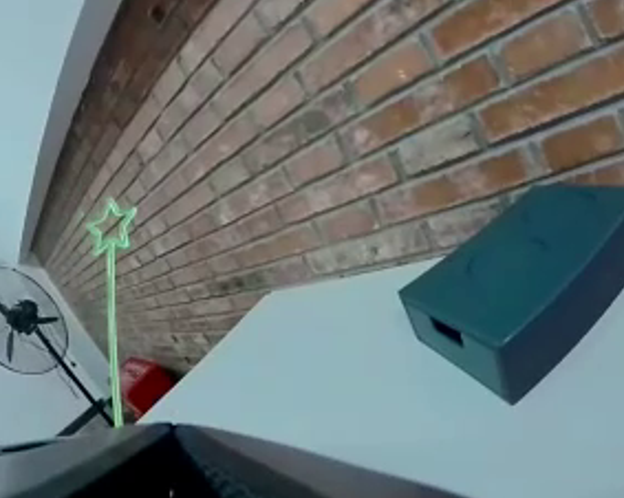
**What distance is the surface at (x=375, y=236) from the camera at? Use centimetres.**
Roughly 59.0 cm.

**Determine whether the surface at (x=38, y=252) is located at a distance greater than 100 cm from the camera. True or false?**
true

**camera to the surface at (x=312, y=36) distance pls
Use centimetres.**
46.2 cm or so.

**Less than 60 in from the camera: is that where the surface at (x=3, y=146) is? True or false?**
true

